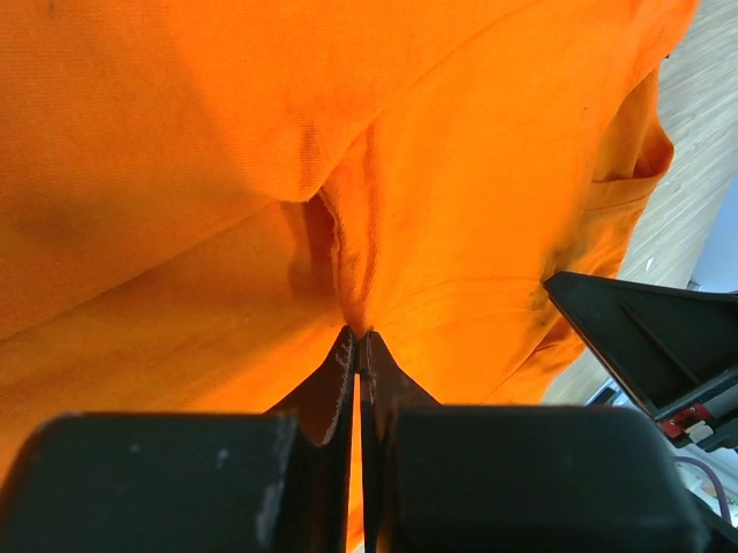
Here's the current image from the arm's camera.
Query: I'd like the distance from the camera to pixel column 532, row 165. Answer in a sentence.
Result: The range from the camera to pixel column 532, row 165 is 190 mm.
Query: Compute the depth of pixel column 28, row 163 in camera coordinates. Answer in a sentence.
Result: Measured from the camera, pixel column 28, row 163 is 83 mm away.
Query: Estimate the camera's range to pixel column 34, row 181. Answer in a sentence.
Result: The range from the camera to pixel column 34, row 181 is 84 mm.
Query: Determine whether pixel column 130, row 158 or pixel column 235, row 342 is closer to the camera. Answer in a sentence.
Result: Comparing how far pixel column 130, row 158 and pixel column 235, row 342 are from the camera, the nearer is pixel column 130, row 158.
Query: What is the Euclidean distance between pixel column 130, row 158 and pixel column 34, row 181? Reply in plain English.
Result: Straight-line distance, pixel column 130, row 158 to pixel column 34, row 181: 17 mm.
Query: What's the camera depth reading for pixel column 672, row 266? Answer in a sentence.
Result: The camera sees pixel column 672, row 266 at a depth of 450 mm.
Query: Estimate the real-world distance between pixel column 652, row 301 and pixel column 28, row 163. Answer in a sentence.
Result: Pixel column 652, row 301 and pixel column 28, row 163 sit about 246 mm from each other.
